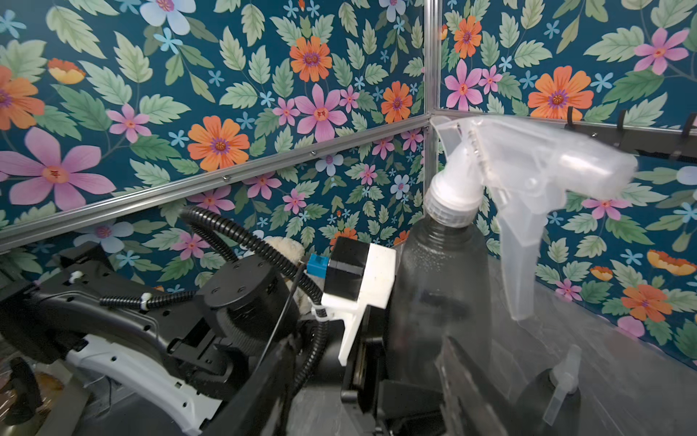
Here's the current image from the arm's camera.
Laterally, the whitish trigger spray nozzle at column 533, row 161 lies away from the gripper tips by 6.2 centimeters right.
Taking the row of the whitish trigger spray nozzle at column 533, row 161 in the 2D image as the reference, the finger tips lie below it.
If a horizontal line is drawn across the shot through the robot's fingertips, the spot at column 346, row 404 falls below it.
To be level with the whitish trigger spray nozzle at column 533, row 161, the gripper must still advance 2.5 centimeters.
